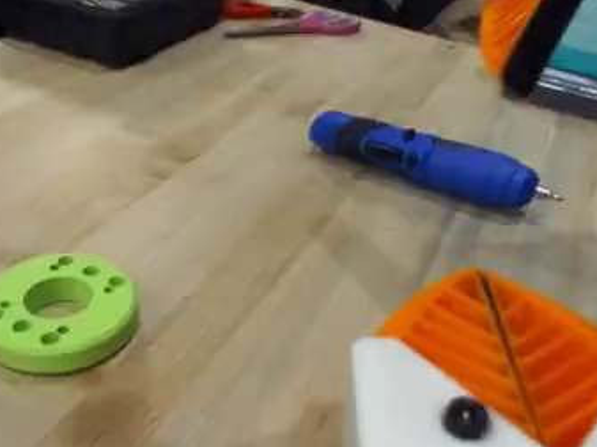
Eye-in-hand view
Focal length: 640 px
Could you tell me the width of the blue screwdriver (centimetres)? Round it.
The real-world width of the blue screwdriver is close to 5 centimeters.
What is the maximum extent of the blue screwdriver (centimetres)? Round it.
The physical length of the blue screwdriver comes to roughly 23 centimeters.
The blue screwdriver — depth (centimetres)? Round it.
The distance between the camera and the blue screwdriver comes out to 55 centimeters.
